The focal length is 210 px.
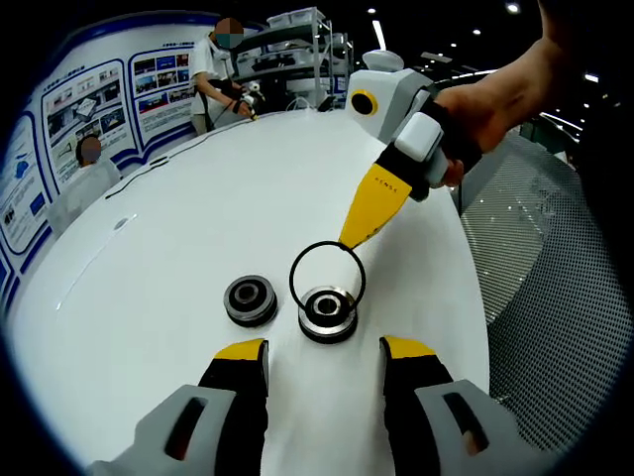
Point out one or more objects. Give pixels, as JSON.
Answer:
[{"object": "thin black rubber ring", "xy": [291, 280]}, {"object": "person", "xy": [214, 69]}]

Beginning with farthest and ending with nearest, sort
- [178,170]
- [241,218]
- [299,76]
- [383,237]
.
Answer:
[299,76] → [178,170] → [241,218] → [383,237]

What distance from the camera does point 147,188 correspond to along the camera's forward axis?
41.3cm

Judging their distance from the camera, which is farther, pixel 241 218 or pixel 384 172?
pixel 241 218

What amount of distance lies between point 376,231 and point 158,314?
20.7 cm

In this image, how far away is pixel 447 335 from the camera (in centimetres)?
13.3

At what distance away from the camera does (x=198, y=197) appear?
1.058 ft

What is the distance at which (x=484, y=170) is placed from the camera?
0.805 ft

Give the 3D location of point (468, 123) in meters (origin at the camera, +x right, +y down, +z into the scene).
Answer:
(0.130, -0.106, 0.130)

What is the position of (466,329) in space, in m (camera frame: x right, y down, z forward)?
(0.121, 0.072, 0.134)

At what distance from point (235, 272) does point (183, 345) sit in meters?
0.09

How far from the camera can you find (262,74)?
1759 millimetres

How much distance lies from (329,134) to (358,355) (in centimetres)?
64.6

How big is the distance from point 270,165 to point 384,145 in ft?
1.02

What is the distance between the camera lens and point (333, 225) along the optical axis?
243 millimetres

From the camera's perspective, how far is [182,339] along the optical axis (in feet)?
0.44

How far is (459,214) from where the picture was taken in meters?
0.27

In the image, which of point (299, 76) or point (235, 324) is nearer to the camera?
point (235, 324)
